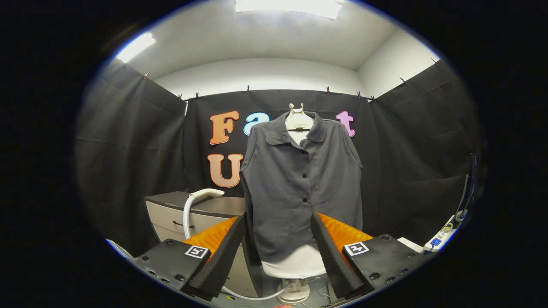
- How far into the scene is the low cabinet @ (188, 214), counting from the camera?
1: 8 inches
2: 16 inches
- 2
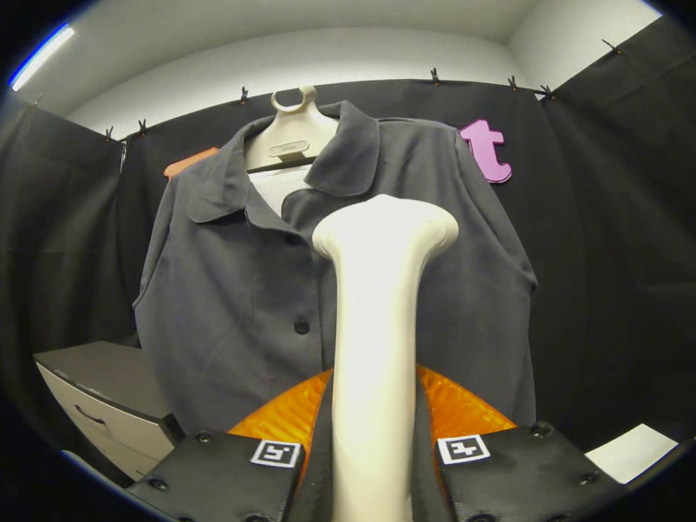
- How far into the scene is the spot at pixel (256, 311), counting from the camera?
1: 34 inches
2: 10 inches
3: 23 inches
4: 15 inches
- 2
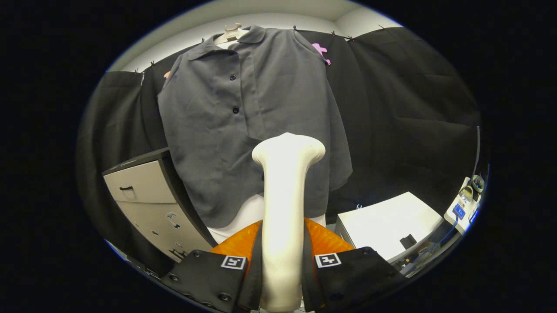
- How far into the scene is the grey shirt @ (243, 118), counting from the camera?
1: 11 inches
2: 23 inches
- 1
